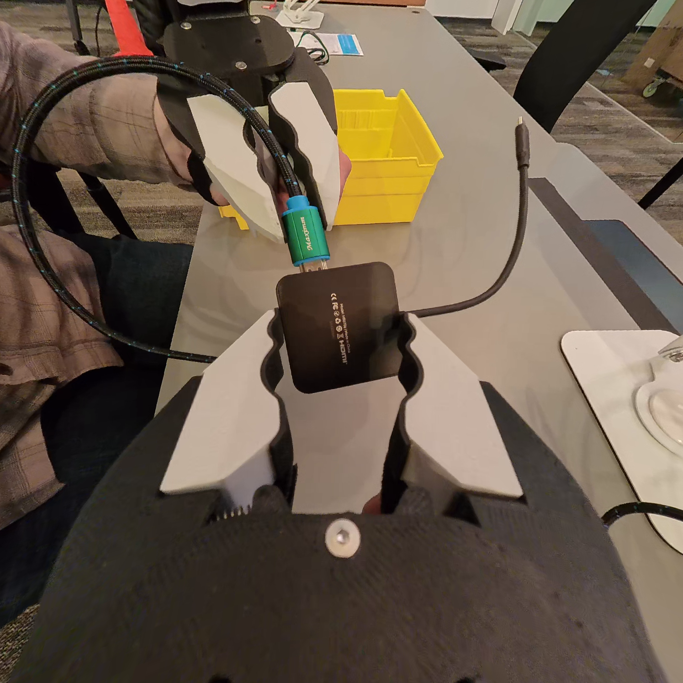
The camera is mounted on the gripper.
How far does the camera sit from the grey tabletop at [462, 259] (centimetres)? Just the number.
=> 41.9
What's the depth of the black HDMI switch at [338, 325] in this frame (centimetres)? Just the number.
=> 14.6
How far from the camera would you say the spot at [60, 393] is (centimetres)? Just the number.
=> 30.3
